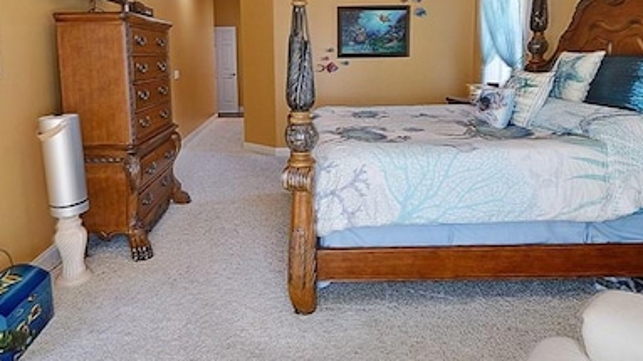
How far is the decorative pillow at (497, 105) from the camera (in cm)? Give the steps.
Edge pixels: (495, 86), (495, 128)
Actual span ≈ 27.0 cm
Apparent span = 128 - 86 = 42 px
Focal length ≈ 460 px
Distance = focal length × actual span / apparent span = 460 × 27.0 / 42 = 295.7 cm
